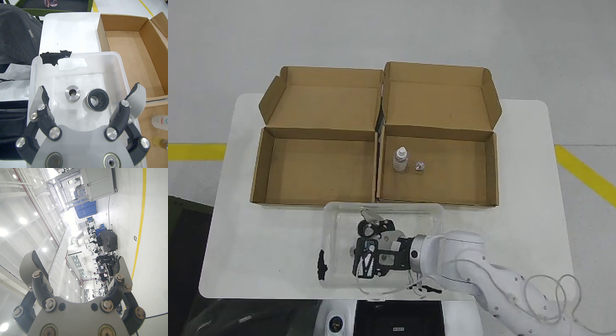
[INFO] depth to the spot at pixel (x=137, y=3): 154 cm
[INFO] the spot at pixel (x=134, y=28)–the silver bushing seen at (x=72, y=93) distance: 40 cm
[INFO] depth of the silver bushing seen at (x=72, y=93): 20 cm
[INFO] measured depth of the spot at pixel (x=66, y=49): 29 cm
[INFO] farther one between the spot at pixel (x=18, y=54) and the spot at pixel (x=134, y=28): the spot at pixel (x=18, y=54)
